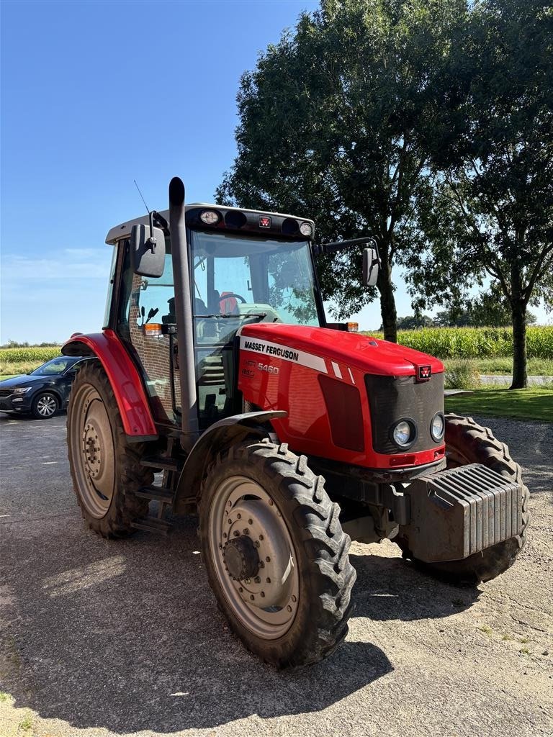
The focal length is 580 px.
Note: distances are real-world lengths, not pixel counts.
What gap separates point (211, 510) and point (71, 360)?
12.5 meters

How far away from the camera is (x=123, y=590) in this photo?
3.96 meters

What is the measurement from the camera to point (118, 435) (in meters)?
4.61

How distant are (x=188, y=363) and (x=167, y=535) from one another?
171 centimetres

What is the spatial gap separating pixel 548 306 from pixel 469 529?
18.2 m

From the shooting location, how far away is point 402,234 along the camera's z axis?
1570 centimetres

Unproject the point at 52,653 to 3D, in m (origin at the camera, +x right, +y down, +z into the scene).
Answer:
(-1.25, 1.59, 3.21)

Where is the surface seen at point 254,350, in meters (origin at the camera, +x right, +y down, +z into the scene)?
(-0.15, -0.12, 3.87)

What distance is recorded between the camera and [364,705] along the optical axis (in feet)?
8.87

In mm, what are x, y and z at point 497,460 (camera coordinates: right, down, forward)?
(1433, 601, 3742)

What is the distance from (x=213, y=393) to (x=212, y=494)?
2.90 feet

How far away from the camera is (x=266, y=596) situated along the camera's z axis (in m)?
3.09

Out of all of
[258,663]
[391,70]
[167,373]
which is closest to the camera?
[258,663]

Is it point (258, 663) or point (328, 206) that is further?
point (328, 206)

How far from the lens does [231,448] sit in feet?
10.7

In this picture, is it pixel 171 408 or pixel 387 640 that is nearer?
pixel 387 640

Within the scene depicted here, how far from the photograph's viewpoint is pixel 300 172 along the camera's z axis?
48.3ft

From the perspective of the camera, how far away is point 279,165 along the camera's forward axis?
1470cm

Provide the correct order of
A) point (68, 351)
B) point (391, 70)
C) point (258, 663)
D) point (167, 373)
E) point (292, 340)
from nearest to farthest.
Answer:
point (258, 663)
point (292, 340)
point (167, 373)
point (68, 351)
point (391, 70)

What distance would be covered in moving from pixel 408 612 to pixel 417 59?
13743mm

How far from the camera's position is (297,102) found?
14.6 m

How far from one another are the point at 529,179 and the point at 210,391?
11.3m

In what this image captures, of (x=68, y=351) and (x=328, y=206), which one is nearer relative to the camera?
(x=68, y=351)
